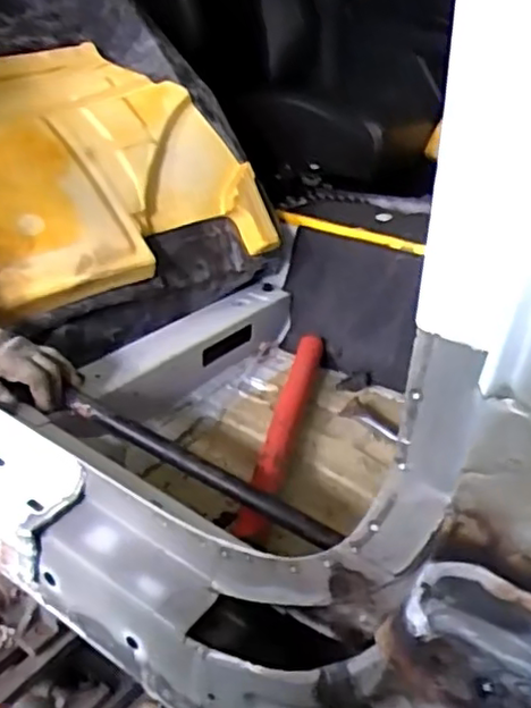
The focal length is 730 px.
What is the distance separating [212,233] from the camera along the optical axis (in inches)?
46.75

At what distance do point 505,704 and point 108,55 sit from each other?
4.075ft

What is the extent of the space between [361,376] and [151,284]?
386 millimetres

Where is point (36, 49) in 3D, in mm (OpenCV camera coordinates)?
(-426, -567, 1330)

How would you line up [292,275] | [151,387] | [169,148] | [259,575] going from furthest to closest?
1. [292,275]
2. [169,148]
3. [151,387]
4. [259,575]

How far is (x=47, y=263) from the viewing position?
1.015 meters

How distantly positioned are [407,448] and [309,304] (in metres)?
0.833

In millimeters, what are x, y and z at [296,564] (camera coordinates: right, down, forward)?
(25, 170, 597)

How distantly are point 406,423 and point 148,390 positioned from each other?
0.616 meters

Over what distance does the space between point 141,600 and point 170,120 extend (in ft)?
2.773

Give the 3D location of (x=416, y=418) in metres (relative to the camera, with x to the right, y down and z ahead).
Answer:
(0.099, 0.042, 0.484)

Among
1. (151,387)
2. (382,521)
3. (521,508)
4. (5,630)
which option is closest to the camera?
(521,508)

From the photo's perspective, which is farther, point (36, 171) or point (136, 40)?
point (136, 40)

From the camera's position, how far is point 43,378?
882 mm

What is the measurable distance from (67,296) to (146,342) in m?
0.141

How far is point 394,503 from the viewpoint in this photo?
1.703ft

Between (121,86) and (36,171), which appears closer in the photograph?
(36,171)

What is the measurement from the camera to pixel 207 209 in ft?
3.882

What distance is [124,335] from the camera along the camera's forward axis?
1131mm

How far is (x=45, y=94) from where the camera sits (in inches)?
49.66

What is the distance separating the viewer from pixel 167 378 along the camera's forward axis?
1081 millimetres

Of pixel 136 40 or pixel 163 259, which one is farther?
pixel 136 40

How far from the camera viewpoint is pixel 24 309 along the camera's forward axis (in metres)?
1.005
